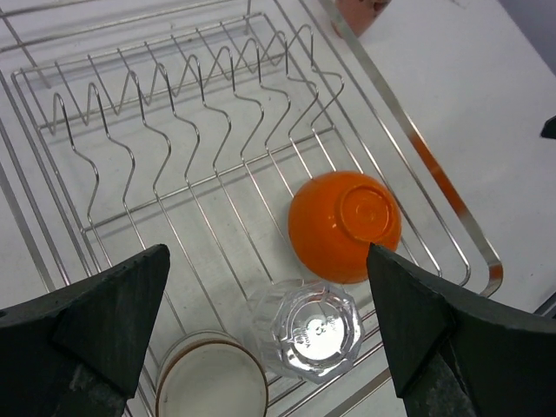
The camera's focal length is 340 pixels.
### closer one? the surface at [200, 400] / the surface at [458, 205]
I'd say the surface at [200, 400].

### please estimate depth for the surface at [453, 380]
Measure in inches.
Roughly 3.1 inches from the viewpoint.

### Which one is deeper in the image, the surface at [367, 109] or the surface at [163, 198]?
The surface at [367, 109], it's more distant.

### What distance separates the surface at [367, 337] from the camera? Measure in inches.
Roughly 13.8 inches from the viewpoint.

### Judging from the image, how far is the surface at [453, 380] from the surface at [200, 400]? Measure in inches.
My estimate is 6.7 inches.

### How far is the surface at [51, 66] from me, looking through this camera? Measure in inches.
About 13.6 inches.

